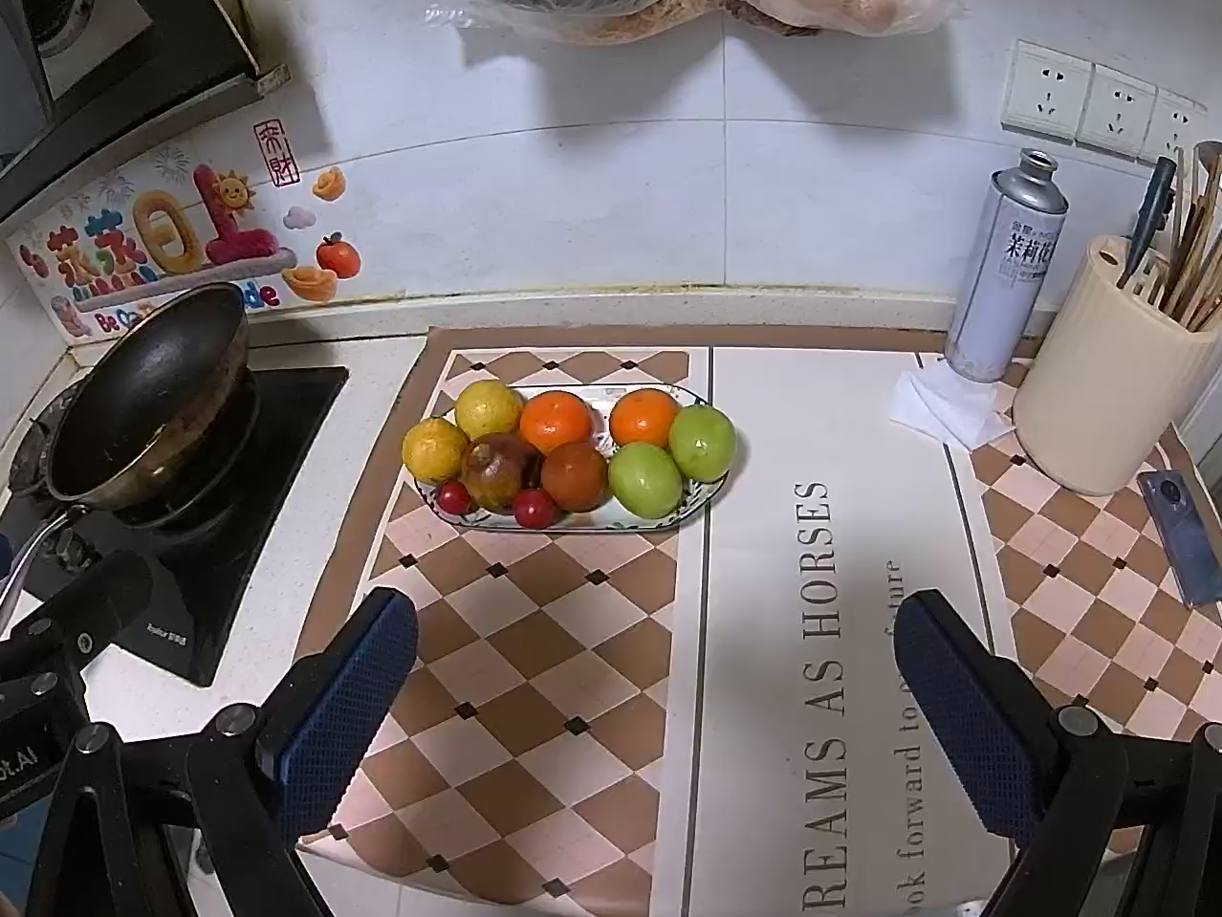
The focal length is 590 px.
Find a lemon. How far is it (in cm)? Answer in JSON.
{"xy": [431, 447], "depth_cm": 44.9}
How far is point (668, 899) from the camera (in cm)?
27.8
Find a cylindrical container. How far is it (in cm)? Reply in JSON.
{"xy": [1027, 209], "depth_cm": 40.4}
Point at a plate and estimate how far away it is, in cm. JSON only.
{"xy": [612, 516], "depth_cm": 46.1}
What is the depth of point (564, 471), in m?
0.438
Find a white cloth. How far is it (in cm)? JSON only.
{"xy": [936, 403], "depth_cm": 50.6}
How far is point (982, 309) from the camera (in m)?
0.495
